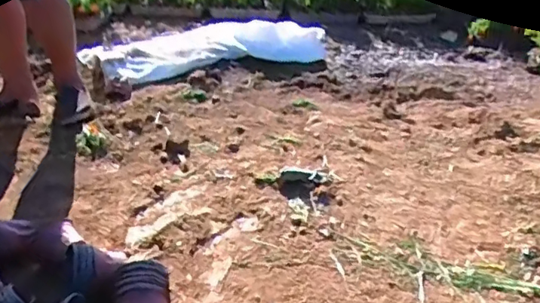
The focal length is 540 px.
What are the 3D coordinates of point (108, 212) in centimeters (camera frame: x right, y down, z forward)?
(-33.8, 12.9, 112.4)

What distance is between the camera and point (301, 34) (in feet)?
6.42

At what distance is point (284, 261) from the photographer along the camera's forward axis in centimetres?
105.6

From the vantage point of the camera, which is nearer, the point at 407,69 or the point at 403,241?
the point at 403,241

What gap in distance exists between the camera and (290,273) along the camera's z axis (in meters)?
1.03

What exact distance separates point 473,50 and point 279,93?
949 mm

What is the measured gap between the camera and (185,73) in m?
1.66

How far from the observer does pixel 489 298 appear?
1.02 meters

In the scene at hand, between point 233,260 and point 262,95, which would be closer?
point 233,260

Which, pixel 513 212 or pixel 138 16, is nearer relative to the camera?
pixel 513 212

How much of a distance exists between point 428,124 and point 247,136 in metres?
0.57

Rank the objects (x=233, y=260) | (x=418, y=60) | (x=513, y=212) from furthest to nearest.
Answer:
1. (x=418, y=60)
2. (x=513, y=212)
3. (x=233, y=260)

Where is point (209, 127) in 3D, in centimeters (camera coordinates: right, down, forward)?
(-16.5, -6.5, 145.8)

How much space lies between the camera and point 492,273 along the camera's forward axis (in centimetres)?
107.7

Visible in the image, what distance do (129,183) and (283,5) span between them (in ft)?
4.55

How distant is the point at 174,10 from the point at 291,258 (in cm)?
134.7

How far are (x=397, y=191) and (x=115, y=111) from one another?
0.76 metres

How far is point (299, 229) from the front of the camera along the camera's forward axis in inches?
45.10

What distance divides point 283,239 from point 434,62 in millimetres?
1281

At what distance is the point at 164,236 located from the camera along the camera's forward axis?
108.0cm

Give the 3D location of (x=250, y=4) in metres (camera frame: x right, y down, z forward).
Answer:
(-0.082, -0.626, 2.276)

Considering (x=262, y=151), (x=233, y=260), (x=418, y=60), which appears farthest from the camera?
(x=418, y=60)

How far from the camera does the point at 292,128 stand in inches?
60.28
